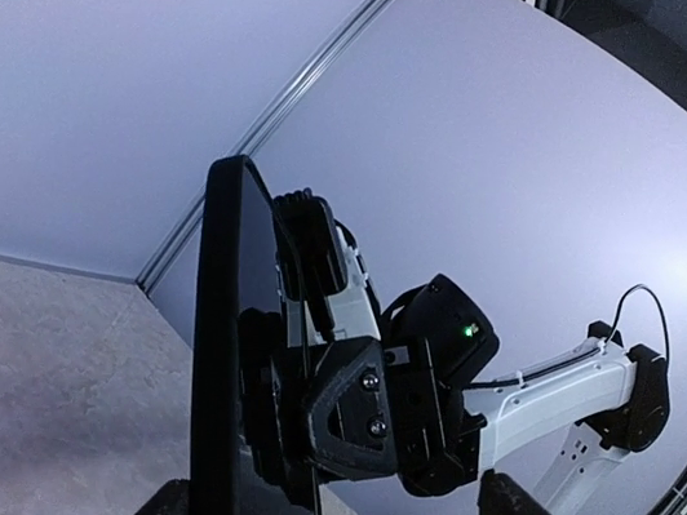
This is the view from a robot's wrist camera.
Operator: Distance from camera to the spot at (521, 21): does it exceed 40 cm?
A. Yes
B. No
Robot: A. Yes
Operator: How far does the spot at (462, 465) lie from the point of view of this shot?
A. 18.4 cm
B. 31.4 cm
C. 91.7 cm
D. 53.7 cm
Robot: B. 31.4 cm
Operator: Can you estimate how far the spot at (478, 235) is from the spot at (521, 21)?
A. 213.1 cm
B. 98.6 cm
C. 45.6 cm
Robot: C. 45.6 cm
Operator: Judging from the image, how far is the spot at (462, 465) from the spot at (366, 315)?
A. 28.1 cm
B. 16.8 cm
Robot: B. 16.8 cm
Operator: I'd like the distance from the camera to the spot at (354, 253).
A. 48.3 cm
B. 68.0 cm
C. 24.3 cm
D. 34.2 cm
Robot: C. 24.3 cm
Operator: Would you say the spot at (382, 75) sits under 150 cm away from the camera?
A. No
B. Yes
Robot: B. Yes
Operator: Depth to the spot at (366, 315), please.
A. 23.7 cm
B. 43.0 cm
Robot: A. 23.7 cm
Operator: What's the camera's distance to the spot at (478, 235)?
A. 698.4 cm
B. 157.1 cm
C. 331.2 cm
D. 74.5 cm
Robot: D. 74.5 cm
